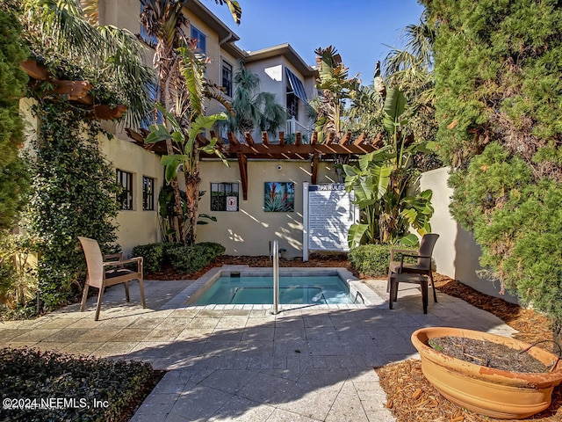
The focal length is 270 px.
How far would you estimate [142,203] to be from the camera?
7.74 m

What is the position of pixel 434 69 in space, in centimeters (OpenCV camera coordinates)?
(171, -157, 306)

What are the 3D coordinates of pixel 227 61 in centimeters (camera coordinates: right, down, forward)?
(-282, -795, 1458)

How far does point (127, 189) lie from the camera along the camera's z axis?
719 centimetres

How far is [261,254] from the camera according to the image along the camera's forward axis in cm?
973

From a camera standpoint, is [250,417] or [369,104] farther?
[369,104]

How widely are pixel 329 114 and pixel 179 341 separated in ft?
28.9

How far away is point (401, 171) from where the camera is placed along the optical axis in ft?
23.2

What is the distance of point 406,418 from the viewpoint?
2.03 metres

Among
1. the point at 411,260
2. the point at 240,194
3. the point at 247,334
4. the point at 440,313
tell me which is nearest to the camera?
the point at 247,334

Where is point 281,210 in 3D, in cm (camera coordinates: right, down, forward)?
(2, -2, 970)

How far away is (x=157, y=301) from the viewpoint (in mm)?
4871

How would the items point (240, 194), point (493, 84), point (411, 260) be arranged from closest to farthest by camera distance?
point (493, 84), point (411, 260), point (240, 194)

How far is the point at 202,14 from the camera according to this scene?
12.0m

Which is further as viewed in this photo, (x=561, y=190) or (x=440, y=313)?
(x=440, y=313)

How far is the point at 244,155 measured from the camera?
884cm

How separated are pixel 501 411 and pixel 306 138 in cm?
1361

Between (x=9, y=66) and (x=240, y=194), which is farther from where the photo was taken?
(x=240, y=194)

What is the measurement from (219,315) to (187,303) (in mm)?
905

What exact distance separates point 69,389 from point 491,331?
4635 millimetres

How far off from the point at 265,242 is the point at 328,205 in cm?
266

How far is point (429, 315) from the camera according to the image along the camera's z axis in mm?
4230

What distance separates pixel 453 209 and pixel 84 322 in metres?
5.02
